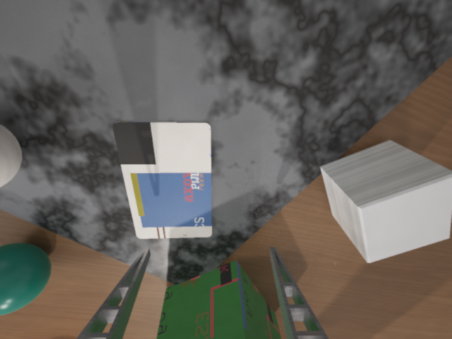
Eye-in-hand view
is the ball at x=22, y=275 more right than the gripper fingers
(yes/no)
Answer: no
Depth of the ball at x=22, y=275 from the viewer? Reply in plain English.
Answer: Measured from the camera, the ball at x=22, y=275 is 13.6 centimeters away.
Tell me how to nudge the arm so it's aiming right at the block at x=389, y=199. Reply in plain English.
Answer: To aim the arm at the block at x=389, y=199, jog it 8.5 centimeters to the right and 4.7 centimeters up.
What left-right shift would put the TCP in line with the card? Reply in plain English.
Answer: The sideways correction needed to align the end effector with the card is 2.7 centimeters to the left.
How much approach distance remains between the fingertips and the card? Reply in plain English.
Answer: Along the gripper's pointing direction, the card lies ahead of the fingertips by 2.4 centimeters.
How far is the spot at pixel x=389, y=50 from where the fingertips are? Reply in plain English.
Answer: Straight-line range from the fingertips to the spot at pixel x=389, y=50: 14.6 centimeters.
How far to go forward till I'm level with the spot at pixel x=257, y=229? Reply in plain English.
Answer: Along the gripper's pointing direction, the spot at pixel x=257, y=229 lies ahead of the fingertips by 2.8 centimeters.
Distance from the jaw tips to the spot at pixel x=227, y=114 along the approach axis? Reply in plain English.
Answer: The spot at pixel x=227, y=114 lies ahead of the gripper tips, along the gripper axis, by 2.6 centimeters.
